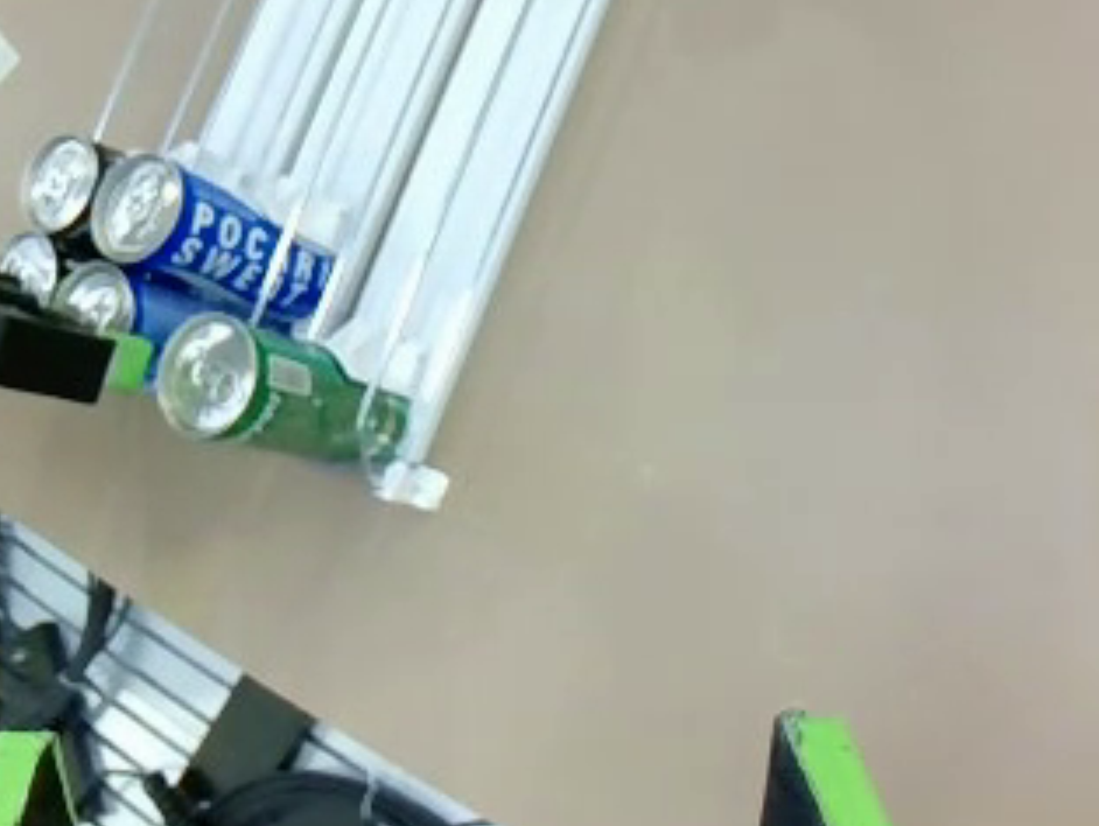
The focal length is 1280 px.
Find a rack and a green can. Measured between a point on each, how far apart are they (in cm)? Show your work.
Rack: pixel (379, 92), depth ~ 67.3 cm
Green can: pixel (229, 379), depth ~ 51.3 cm
Gap in the image plane ~ 15.9 cm
Depth gap = 67.3 - 51.3 = 16.0 cm
Straight-line distance = sqrt(gap in the image plane**2 + depth gap**2) = sqrt(15.9**2 + 16.0**2) = 22.6 cm
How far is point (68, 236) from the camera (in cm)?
60.6
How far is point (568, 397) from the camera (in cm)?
59.7
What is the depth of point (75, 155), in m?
0.608
